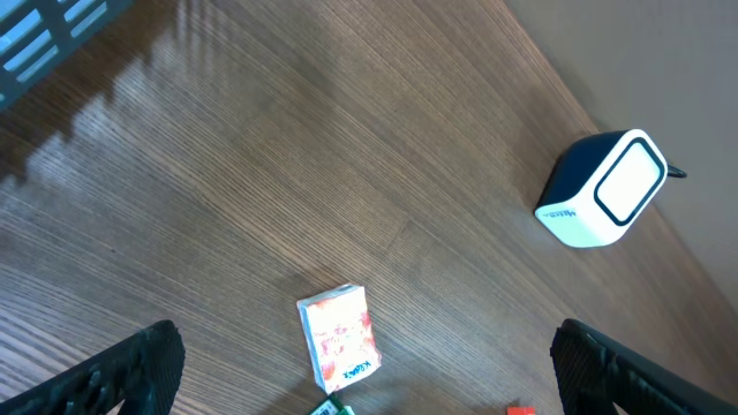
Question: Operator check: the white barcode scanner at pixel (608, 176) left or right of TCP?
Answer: Confirmed: right.

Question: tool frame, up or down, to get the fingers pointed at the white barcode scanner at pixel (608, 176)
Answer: You'd move down.

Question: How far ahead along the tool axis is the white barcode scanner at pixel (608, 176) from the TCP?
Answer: 11.7 inches ahead.

